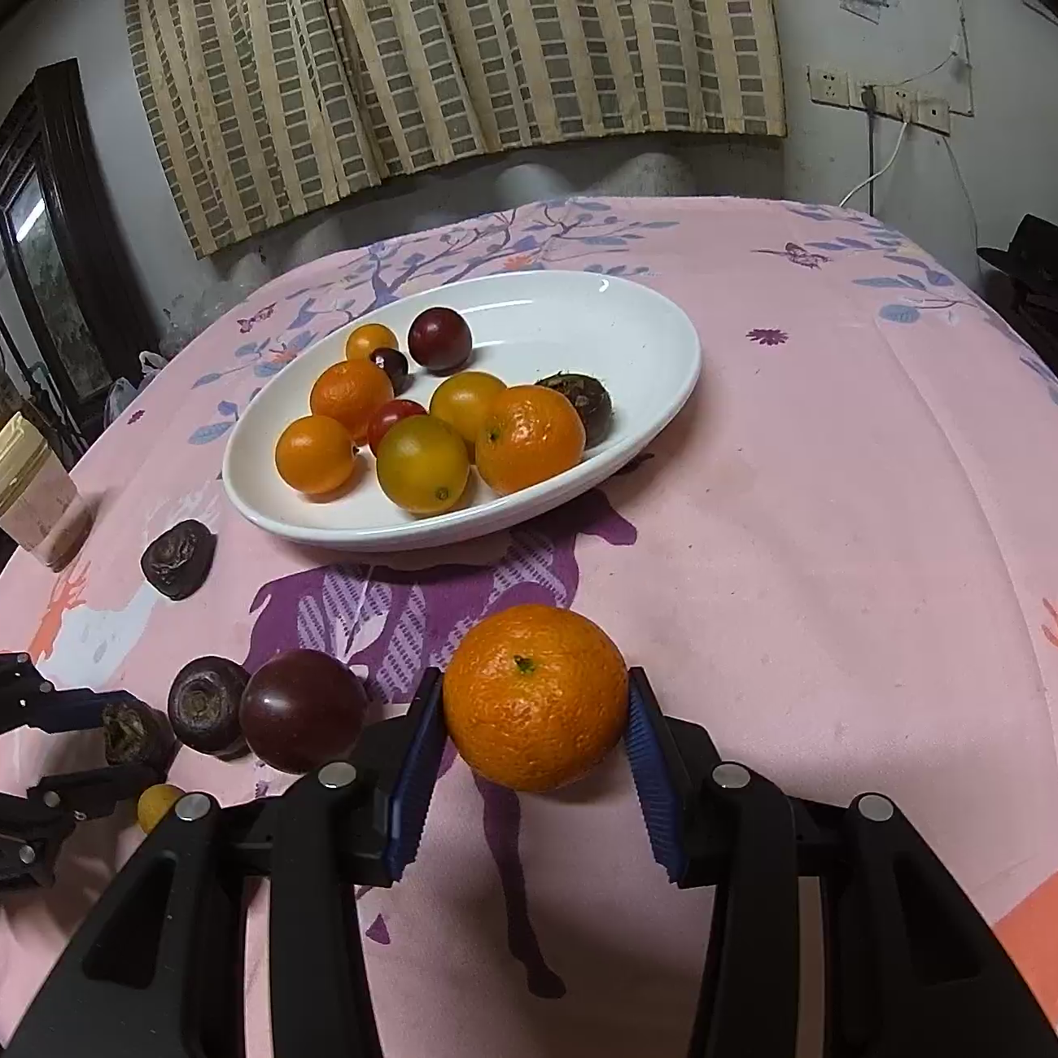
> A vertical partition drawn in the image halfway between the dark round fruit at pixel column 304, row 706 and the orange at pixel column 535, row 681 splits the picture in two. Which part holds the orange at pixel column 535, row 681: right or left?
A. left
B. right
B
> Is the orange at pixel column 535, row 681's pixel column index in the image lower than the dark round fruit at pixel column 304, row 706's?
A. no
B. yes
A
